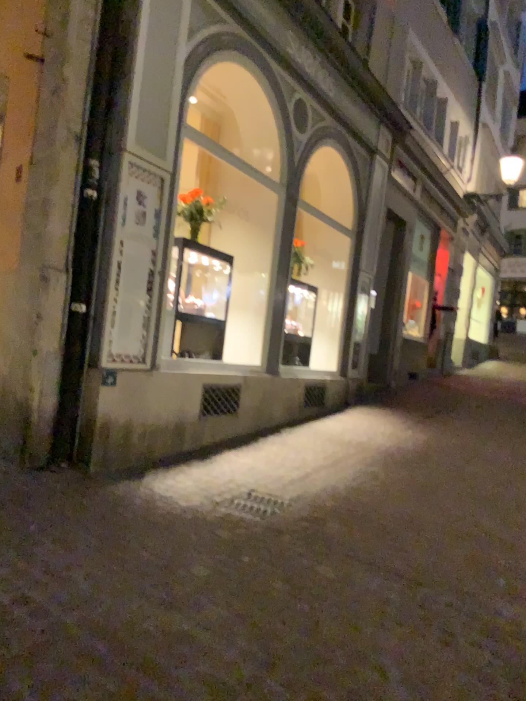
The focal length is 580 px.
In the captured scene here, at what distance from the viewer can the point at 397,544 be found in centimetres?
332

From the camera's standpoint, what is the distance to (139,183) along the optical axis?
14.8 ft

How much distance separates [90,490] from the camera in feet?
11.9

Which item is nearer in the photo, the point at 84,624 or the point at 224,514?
the point at 84,624

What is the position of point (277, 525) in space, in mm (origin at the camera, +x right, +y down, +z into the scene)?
(87, 1079, 3414)

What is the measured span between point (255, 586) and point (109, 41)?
388cm

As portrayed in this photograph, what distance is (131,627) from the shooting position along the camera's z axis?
2.15 m

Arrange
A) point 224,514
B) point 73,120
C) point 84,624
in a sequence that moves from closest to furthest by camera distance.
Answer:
point 84,624, point 224,514, point 73,120

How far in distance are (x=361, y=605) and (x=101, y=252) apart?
9.75ft

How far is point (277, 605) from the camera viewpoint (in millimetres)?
2451

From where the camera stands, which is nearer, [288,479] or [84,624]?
[84,624]

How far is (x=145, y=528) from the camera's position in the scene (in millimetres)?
3115

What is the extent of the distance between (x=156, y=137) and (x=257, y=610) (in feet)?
11.5

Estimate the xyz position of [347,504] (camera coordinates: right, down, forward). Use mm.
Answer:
(588, 1102, 3961)

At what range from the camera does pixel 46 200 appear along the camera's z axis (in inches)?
167

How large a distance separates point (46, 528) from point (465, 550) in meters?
2.34

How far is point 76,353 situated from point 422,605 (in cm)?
288

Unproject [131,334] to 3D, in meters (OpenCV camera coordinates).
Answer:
(-1.03, -0.07, 4.58)

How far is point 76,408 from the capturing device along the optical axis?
14.0 feet

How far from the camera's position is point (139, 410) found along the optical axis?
4664mm

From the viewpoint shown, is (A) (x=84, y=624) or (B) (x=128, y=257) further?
(B) (x=128, y=257)

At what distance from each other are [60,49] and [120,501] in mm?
3289

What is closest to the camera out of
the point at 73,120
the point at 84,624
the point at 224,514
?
the point at 84,624
